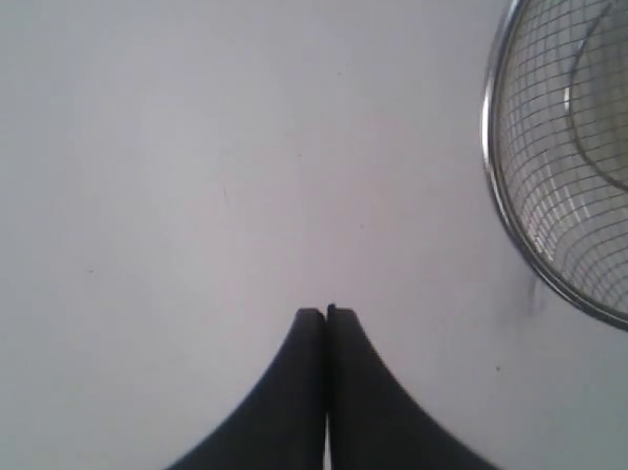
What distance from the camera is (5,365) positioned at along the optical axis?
31.1cm

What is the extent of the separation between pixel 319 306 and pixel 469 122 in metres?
0.12

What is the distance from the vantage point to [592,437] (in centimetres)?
29.9

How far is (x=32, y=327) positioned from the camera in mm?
302

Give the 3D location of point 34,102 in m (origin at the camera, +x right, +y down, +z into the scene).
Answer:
(-0.140, -0.067, 0.262)

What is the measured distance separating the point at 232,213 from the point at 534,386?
190 mm

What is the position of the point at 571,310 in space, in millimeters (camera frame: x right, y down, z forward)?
(136, 40, 278)

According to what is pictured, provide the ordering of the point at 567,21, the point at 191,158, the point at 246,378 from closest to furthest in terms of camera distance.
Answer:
the point at 567,21, the point at 191,158, the point at 246,378

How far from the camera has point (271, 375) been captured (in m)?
0.09

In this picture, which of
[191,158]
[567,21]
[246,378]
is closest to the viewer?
[567,21]

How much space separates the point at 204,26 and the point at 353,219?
0.12 m

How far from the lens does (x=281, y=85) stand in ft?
0.82

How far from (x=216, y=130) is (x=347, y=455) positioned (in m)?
0.22

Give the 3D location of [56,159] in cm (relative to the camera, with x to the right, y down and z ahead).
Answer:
(-13.3, -3.9, 27.1)

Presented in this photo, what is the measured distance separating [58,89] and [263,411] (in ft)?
0.78

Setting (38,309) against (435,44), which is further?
(38,309)

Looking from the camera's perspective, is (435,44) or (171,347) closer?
(435,44)

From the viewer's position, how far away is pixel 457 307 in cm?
28.2

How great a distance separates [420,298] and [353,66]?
0.415ft

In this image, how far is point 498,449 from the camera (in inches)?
12.04

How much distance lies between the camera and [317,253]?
0.28 metres

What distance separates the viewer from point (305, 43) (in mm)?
244

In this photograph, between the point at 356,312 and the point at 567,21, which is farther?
the point at 356,312
